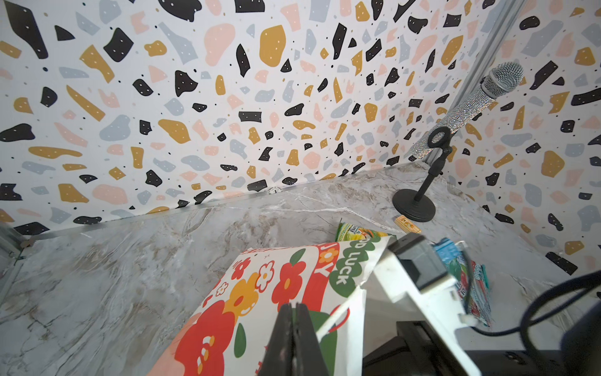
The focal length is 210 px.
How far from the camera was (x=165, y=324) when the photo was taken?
355mm

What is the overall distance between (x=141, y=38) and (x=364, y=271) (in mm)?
453

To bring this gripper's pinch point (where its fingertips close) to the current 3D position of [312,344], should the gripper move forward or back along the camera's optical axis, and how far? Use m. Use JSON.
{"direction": "back", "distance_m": 0.024}

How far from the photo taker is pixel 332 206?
585 mm

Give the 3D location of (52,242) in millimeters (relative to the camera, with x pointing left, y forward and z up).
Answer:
(513, 439, -84)

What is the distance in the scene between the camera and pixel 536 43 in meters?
0.525

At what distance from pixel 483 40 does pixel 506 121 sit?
0.719 feet

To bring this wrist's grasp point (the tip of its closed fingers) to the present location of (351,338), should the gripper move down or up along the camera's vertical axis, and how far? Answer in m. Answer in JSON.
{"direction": "down", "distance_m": 0.022}

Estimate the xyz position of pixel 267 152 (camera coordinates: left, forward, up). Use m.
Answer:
(0.078, 0.559, 0.114)

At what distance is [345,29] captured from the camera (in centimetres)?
44.1

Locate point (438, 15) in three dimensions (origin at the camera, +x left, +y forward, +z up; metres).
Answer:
(-0.333, 0.495, 0.403)

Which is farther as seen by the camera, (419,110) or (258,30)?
(419,110)

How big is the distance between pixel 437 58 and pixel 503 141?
0.991 feet

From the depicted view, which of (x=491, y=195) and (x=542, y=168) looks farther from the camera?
(x=491, y=195)

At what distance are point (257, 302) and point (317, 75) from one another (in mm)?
460

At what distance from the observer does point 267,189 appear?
0.631 meters

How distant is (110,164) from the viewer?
43.2 centimetres

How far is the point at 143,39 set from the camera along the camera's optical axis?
33.7cm

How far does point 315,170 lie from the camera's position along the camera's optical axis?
2.173 ft

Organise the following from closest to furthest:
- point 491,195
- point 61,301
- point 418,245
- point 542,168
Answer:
point 418,245
point 61,301
point 542,168
point 491,195

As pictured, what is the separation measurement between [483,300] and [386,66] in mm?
536

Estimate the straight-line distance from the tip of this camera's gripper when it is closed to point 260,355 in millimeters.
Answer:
89

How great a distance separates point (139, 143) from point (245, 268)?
36.0 centimetres

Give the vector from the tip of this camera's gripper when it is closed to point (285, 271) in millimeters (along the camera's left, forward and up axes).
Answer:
(11, 110, -15)

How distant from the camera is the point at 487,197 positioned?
672 mm

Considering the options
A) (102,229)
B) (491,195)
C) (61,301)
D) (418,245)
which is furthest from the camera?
(491,195)
